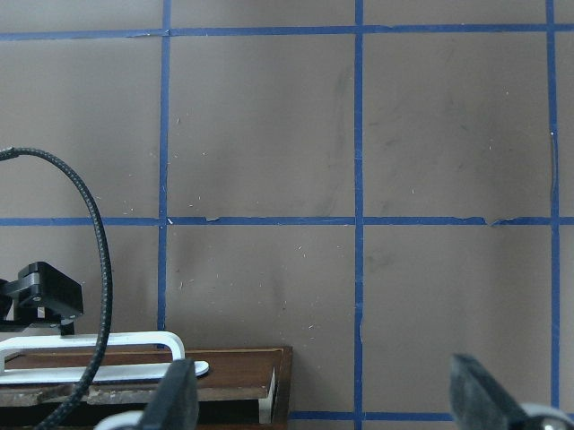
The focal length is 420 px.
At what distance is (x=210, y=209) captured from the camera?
1.695ft

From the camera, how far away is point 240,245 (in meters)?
0.514

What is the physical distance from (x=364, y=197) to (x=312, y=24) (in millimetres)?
225

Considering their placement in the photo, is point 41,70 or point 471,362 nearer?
point 471,362

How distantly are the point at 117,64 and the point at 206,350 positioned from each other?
0.375 meters

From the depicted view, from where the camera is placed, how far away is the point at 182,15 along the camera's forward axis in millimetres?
523

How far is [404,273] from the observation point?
0.507 m

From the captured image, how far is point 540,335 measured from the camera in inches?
19.72

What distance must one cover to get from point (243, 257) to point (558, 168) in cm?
39.9

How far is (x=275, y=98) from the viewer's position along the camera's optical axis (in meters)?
0.517

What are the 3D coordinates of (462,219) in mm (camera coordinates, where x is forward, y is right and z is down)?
(507, 212, 3)

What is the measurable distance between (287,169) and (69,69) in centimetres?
30.5

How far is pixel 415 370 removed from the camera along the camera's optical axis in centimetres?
50.4

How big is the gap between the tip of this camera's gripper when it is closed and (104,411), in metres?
0.294

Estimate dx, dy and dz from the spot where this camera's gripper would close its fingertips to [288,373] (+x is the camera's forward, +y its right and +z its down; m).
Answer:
(0.276, -0.012, 0.107)

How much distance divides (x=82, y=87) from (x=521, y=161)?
554 millimetres

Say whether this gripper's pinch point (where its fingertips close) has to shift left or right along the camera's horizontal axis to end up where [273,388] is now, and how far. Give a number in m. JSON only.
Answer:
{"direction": "left", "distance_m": 0.026}

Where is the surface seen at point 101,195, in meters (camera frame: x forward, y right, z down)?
(0.521, -0.233, -0.026)

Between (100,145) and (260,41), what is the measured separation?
240 millimetres

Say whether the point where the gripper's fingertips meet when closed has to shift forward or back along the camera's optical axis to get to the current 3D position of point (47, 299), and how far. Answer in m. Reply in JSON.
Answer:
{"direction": "forward", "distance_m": 0.172}

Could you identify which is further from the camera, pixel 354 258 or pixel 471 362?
pixel 354 258

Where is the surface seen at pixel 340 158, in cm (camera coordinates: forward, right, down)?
(51.3, 6.4, -7.2)

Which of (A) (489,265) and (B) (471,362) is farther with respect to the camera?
(A) (489,265)

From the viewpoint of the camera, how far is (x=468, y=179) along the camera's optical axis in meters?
0.508

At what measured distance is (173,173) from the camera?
1.703 feet
